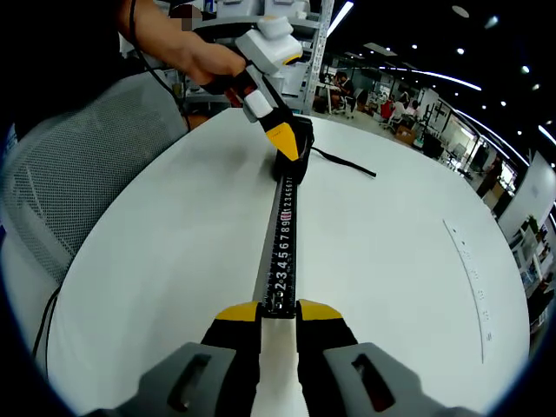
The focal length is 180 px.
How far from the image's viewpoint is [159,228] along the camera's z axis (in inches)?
6.73

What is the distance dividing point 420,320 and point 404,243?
0.355 ft

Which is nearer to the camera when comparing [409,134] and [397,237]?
[397,237]

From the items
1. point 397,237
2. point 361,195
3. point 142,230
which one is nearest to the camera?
point 142,230

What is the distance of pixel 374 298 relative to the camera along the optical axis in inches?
5.90

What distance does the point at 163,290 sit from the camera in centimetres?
12.7

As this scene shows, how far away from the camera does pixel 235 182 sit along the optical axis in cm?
24.4

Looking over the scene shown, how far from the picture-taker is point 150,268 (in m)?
0.138

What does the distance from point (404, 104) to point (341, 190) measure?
5.846 m

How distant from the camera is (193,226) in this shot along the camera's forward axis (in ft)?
0.596

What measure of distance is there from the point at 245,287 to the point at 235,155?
22.7cm

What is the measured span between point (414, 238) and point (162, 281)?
1.037 ft

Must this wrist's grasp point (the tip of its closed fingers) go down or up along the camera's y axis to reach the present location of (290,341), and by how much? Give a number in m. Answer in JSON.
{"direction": "down", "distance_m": 0.037}

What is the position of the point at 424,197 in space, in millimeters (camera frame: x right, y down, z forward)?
(310, -36, 310)

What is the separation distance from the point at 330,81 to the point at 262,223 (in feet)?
15.753

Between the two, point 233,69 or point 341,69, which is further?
point 341,69

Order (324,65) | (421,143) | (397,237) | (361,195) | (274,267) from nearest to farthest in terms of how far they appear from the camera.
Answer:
(274,267), (397,237), (361,195), (421,143), (324,65)

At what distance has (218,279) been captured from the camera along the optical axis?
0.146 m

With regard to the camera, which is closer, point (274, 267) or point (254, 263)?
point (274, 267)

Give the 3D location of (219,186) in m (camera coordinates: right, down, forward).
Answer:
(-0.084, -0.037, 0.235)

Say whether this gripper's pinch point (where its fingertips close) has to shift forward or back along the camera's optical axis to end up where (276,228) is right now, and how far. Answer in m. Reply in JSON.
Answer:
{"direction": "forward", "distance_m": 0.046}

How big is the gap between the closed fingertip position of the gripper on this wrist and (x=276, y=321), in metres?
0.025

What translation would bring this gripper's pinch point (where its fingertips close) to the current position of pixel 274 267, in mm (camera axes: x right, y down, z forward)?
(-9, -21, 12)

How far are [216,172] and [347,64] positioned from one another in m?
6.088

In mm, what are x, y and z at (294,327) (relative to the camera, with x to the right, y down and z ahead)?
(11, 91, 126)

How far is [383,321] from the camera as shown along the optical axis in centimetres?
13.2

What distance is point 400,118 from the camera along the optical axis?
3.763 m
